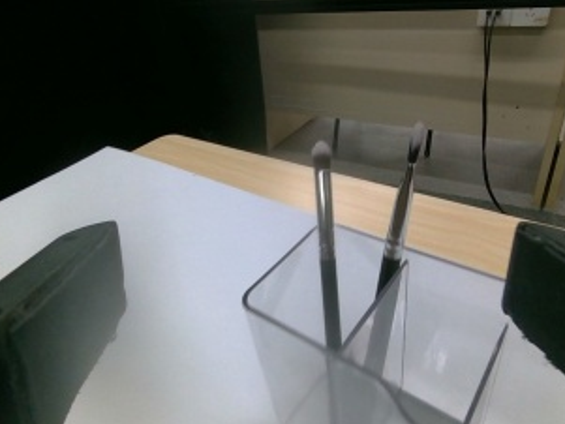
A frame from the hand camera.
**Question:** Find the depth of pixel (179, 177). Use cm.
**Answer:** 46.7 cm from the camera.

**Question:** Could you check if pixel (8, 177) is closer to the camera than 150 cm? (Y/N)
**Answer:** Y

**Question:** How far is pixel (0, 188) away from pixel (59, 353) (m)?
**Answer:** Somewhere around 1.146 m.

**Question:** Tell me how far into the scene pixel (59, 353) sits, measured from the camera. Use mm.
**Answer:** That's 67 mm.

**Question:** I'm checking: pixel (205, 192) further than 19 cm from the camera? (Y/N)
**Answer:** Y

